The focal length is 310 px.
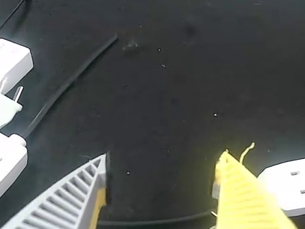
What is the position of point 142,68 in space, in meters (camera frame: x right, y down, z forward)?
(-0.008, -0.038, 0.262)

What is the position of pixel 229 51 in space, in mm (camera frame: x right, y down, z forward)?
(70, -57, 286)

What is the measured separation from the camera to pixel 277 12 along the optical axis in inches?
12.94

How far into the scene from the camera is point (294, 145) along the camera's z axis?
9.12 inches

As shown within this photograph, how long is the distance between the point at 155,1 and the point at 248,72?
12.3 centimetres

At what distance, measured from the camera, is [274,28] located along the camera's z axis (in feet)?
1.026

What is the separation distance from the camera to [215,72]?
0.879ft

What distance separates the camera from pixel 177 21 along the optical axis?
0.305 metres

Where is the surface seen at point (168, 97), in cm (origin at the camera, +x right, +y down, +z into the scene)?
(1.2, -1.3, 24.6)

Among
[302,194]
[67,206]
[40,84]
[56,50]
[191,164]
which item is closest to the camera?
[67,206]

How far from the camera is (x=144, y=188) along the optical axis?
19.9cm

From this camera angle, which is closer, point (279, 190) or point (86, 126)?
point (279, 190)

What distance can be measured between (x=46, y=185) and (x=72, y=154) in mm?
25

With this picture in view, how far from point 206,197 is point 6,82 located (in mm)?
158

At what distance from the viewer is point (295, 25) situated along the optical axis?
1.044ft

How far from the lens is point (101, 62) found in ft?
0.854

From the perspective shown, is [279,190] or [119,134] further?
[119,134]

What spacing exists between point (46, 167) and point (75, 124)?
3.7 centimetres

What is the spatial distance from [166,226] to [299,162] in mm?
92

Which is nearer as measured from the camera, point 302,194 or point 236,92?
point 302,194

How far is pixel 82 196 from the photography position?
0.317 feet

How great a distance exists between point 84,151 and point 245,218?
13.9 cm

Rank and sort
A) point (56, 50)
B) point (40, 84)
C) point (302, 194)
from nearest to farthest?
point (302, 194) → point (40, 84) → point (56, 50)
